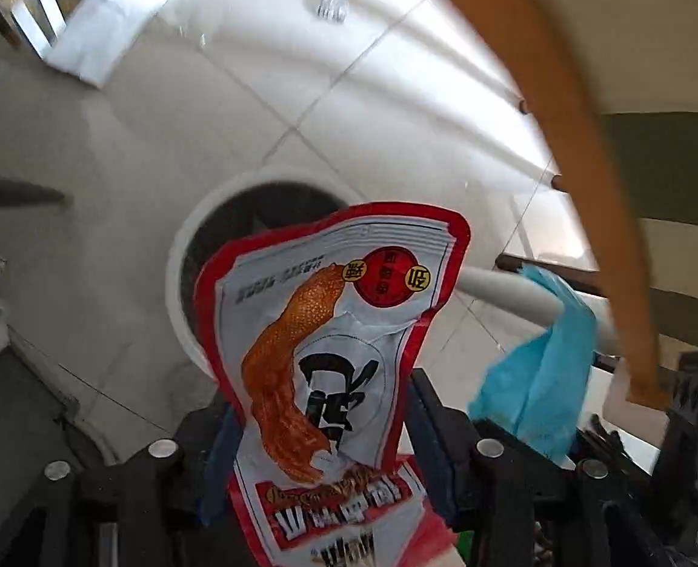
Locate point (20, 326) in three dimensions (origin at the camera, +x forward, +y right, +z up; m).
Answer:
(0.451, -0.566, -0.079)

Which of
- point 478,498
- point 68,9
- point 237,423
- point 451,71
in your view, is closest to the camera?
point 478,498

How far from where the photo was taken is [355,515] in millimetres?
112

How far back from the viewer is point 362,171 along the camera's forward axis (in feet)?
2.412

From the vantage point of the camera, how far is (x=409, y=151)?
0.781 meters

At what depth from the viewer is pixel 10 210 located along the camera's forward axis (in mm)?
415

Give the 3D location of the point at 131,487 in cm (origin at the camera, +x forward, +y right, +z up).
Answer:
(6.0, -4.5, -4.4)

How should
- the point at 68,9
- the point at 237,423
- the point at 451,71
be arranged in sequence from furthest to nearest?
the point at 451,71
the point at 68,9
the point at 237,423

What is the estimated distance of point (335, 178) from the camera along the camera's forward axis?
709 mm

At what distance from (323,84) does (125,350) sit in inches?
24.74

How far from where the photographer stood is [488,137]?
894 mm

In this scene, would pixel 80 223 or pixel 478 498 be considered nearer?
pixel 478 498

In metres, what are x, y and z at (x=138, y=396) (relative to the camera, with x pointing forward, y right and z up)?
(0.581, -0.384, -0.212)

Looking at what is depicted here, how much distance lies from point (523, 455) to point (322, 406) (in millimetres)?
61

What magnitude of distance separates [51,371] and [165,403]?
0.755 feet

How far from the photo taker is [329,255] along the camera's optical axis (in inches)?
3.99

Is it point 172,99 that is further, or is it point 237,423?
point 172,99

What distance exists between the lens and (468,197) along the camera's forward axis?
0.887 m

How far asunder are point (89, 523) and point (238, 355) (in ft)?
0.205

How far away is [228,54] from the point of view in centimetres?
55.8

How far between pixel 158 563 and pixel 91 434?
714 millimetres

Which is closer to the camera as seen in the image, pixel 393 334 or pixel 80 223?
pixel 393 334

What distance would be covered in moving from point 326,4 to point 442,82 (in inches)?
13.34
